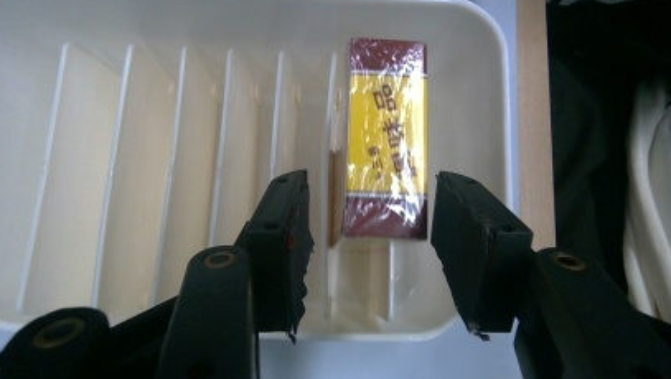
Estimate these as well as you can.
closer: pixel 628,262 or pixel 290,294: Pixel 290,294.
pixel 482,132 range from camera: 6.1 inches.
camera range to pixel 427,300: 7.7 inches.
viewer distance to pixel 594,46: 12.0 inches.
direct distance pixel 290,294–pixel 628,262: 11.6 inches.
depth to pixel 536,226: 9.5 inches.
